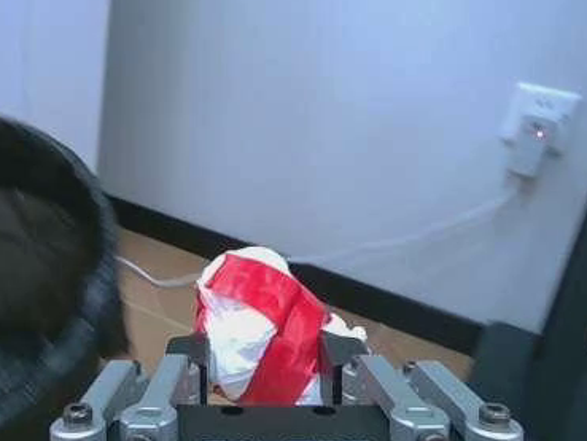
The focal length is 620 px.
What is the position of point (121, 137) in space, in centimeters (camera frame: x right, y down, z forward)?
(-34.1, -16.3, 120.6)

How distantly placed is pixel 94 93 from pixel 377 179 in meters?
0.468

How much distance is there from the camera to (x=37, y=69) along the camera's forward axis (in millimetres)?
736

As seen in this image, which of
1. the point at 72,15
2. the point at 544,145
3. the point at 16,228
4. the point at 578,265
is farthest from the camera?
the point at 544,145

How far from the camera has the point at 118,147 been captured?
1.216 meters

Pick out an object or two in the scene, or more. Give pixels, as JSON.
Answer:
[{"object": "scrap", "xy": [256, 323]}]

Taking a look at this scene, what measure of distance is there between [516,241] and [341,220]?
0.277 meters

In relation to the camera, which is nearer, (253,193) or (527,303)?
(527,303)

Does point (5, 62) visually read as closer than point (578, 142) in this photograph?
Yes

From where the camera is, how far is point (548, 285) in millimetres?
979

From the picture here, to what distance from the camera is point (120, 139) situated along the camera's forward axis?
1.209m

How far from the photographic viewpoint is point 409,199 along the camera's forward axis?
1025mm

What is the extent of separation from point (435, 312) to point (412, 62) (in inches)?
16.02

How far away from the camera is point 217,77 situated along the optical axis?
109.4 cm

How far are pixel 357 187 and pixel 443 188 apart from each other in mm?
139

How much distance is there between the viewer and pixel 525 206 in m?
0.962

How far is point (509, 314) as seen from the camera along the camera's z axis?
3.331 ft

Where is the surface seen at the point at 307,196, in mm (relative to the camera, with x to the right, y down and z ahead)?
(23, -41, 1092)
